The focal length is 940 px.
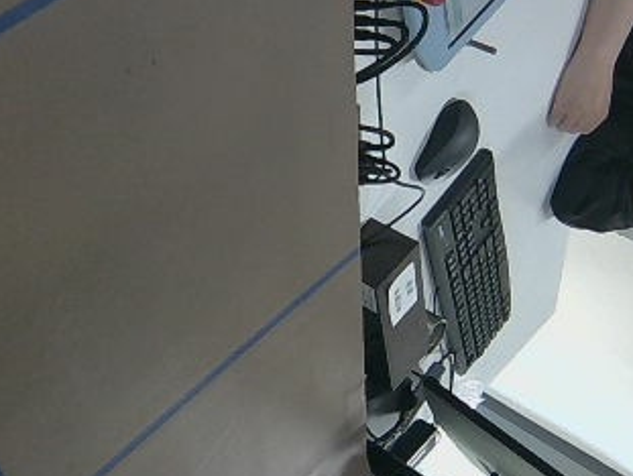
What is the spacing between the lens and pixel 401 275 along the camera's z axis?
1.109 metres

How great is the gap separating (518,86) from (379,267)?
1.149ft

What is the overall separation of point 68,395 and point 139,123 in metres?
0.208

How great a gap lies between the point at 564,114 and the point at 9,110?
1028 mm

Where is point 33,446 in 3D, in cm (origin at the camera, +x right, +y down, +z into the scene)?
(-20.0, 14.9, 65.4)

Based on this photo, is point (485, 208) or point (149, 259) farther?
point (485, 208)

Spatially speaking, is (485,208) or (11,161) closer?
(11,161)

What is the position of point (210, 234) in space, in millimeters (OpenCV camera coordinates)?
(-80, -2, 707)

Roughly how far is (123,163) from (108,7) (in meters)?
0.108

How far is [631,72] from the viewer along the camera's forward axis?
151.6cm

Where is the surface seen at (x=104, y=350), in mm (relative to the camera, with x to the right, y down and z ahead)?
(-152, 82, 670)

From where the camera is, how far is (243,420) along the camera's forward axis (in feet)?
2.873

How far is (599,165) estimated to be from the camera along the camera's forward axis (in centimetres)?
153.2

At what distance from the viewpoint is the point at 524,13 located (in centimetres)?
118.3

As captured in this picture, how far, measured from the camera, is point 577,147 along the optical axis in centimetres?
154.6

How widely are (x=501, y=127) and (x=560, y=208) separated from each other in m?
0.338

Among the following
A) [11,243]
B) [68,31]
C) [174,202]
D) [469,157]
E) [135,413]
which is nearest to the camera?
[68,31]

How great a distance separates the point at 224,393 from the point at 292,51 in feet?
1.028

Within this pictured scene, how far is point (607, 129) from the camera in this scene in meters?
1.543

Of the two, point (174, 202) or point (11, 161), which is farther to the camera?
point (174, 202)

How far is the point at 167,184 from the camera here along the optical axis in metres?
0.642

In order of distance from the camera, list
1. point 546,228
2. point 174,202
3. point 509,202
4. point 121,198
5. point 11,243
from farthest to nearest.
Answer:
1. point 546,228
2. point 509,202
3. point 174,202
4. point 121,198
5. point 11,243

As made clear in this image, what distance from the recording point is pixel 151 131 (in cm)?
60.6
